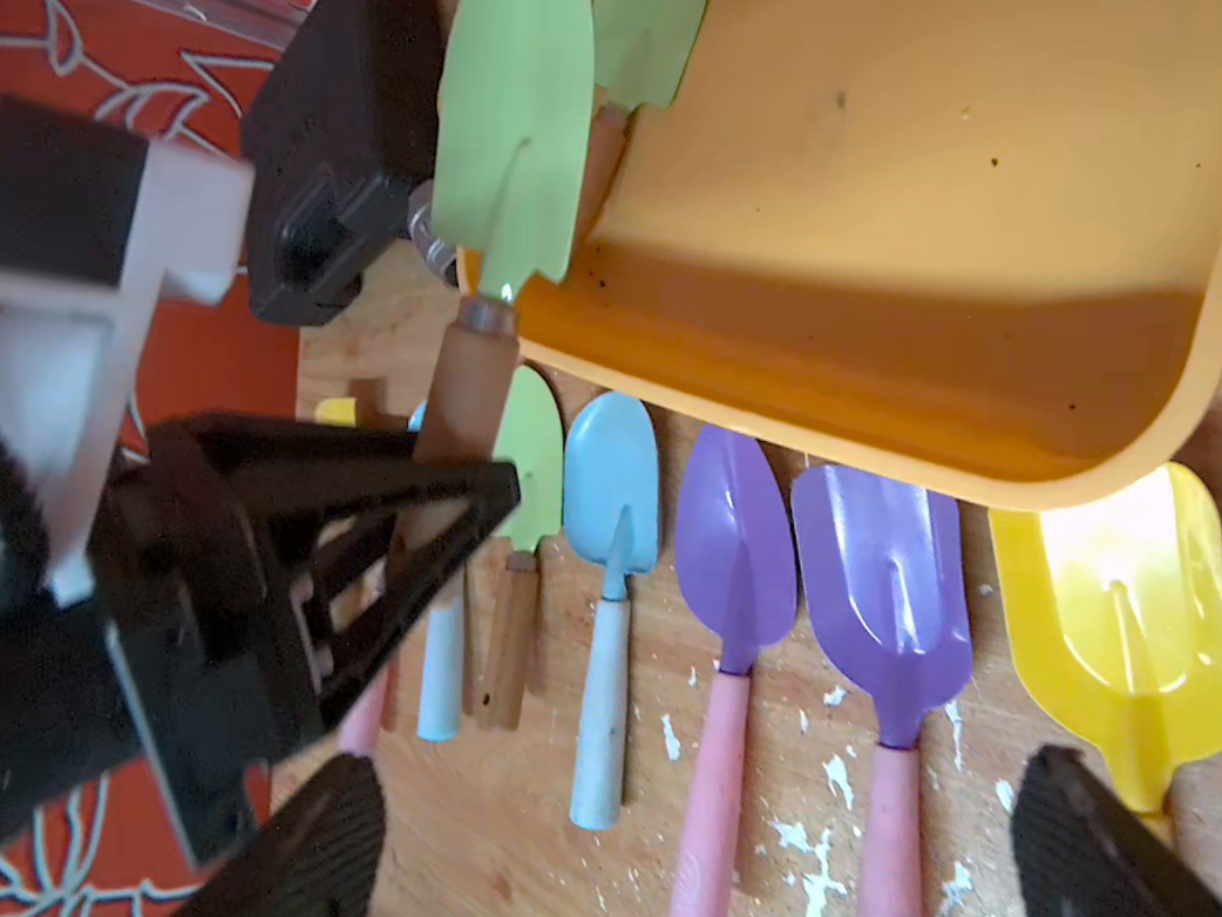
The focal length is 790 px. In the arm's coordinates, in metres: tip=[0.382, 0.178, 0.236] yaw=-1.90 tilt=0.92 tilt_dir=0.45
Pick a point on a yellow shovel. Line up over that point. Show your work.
Yellow shovel: pixel (1113, 570)
Where the gripper would land: (1156, 595)
Gap right in the image ~ -0.011 m
Gap up in the image ~ 0.006 m
Image right, in the arm's axes = (cos(yaw), sin(yaw)) = (cos(-1.90), sin(-1.90)) = (-0.323, -0.946)
Image up, in the arm's axes = (-sin(yaw), cos(yaw)) = (0.946, -0.323)
Move = gap right * image right + gap up * image up = -0.011 * (-0.323, -0.946) + 0.006 * (0.946, -0.323) = (0.009, 0.008) m
New position = tip + move = (0.382, 0.178) + (0.009, 0.008) = (0.391, 0.186) m
Length of the move = sqrt(0.009**2 + 0.008**2) = 0.012 m
Lined up before the move (within 0.02 m)? 0.012 < 0.02, so yes
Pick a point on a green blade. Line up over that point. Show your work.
Green blade: pixel (518, 52)
Where the gripper would land: (1156, 595)
Gap right in the image ~ -0.127 m
Gap up in the image ~ 0.151 m
Image right, in the arm's axes = (cos(yaw), sin(yaw)) = (cos(-1.90), sin(-1.90)) = (-0.323, -0.946)
Image up, in the arm's axes = (-sin(yaw), cos(yaw)) = (0.946, -0.323)
Move = gap right * image right + gap up * image up = -0.127 * (-0.323, -0.946) + 0.151 * (0.946, -0.323) = (0.184, 0.071) m
New position = tip + move = (0.382, 0.178) + (0.184, 0.071) = (0.566, 0.249) m
Length of the move = sqrt(0.184**2 + 0.071**2) = 0.197 m
Lined up before the move (within 0.02 m)? 0.197 >= 0.02, so no
